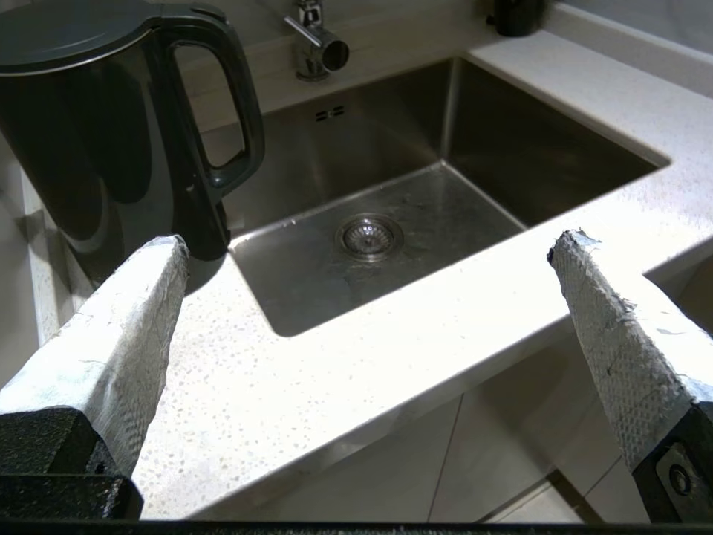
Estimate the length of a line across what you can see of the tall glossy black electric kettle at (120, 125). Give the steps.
True span ≈ 19.0 cm
Opposite edges: (32, 186), (241, 43)
Span in the image = √((241 − 32)² + (186 − 43)²) = 253 px
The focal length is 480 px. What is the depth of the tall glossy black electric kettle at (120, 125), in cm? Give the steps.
Distance from the camera = focal length × true span / span in the image = 480 × 19.0 / 253 = 36.0 cm
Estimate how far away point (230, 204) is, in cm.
77.5
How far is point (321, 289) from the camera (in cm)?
74.8
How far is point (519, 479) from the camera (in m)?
0.90
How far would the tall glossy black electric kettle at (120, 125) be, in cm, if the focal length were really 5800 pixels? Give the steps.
Distance from the camera = focal length × true span / span in the image = 5800 × 19.0 / 253 = 435.6 cm
